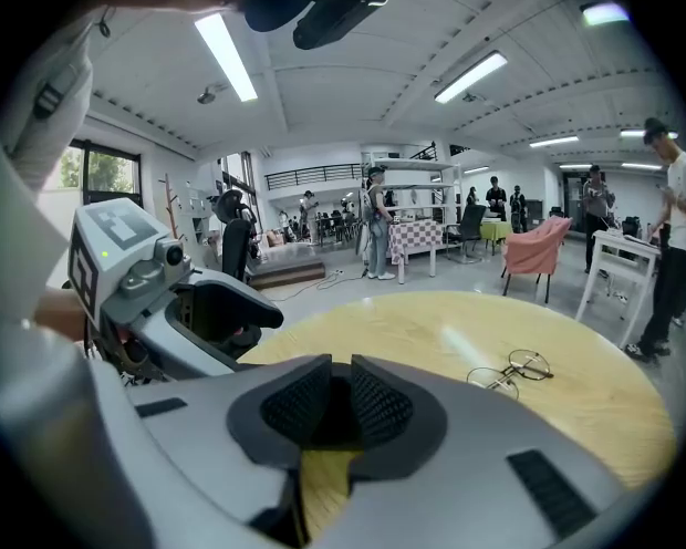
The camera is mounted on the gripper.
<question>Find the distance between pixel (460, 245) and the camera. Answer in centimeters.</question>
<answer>Around 325.7 centimeters.</answer>
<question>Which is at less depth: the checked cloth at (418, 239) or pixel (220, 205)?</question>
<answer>Pixel (220, 205).</answer>
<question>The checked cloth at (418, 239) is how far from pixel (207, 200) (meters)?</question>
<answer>Around 3.454 meters.</answer>
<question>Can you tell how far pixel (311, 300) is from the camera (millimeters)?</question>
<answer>Around 2091 millimeters.</answer>
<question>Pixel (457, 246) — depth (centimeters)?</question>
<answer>Around 327.5 centimeters.</answer>
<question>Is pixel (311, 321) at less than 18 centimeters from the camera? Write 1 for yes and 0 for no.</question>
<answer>0</answer>
